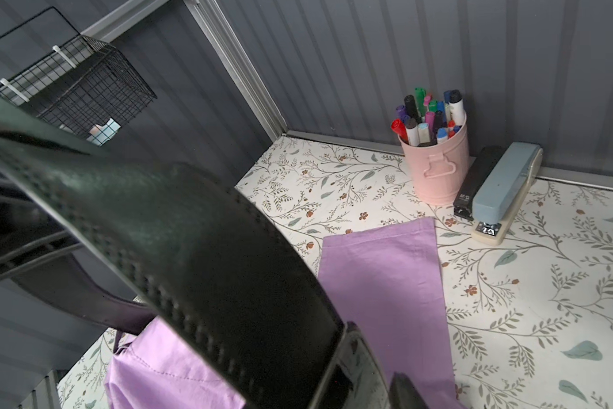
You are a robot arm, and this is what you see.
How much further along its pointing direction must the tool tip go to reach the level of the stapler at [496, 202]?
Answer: 27.4 cm
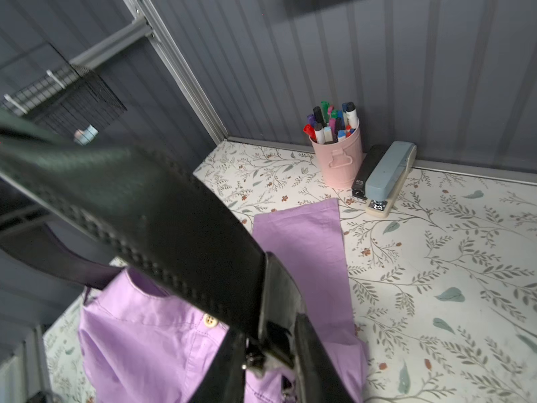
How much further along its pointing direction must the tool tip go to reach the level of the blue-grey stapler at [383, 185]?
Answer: 27.5 cm
